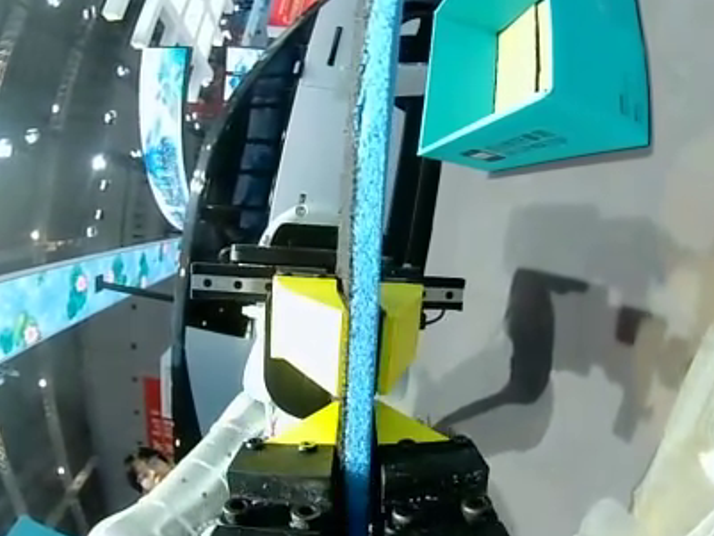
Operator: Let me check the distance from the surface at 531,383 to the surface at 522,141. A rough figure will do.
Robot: 31 cm.
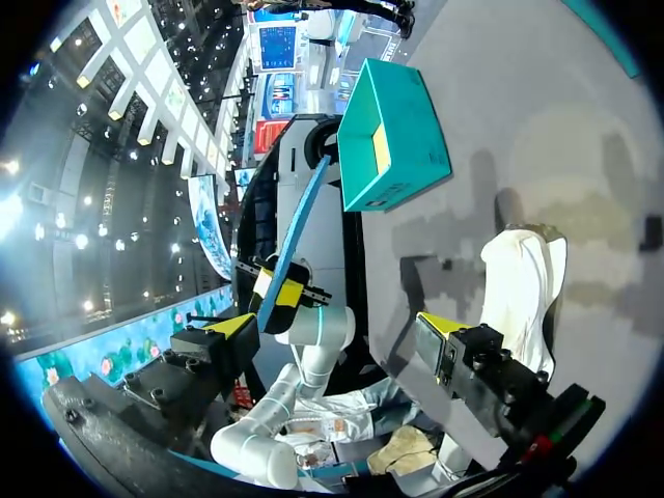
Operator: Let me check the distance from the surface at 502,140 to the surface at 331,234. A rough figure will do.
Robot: 249 cm.
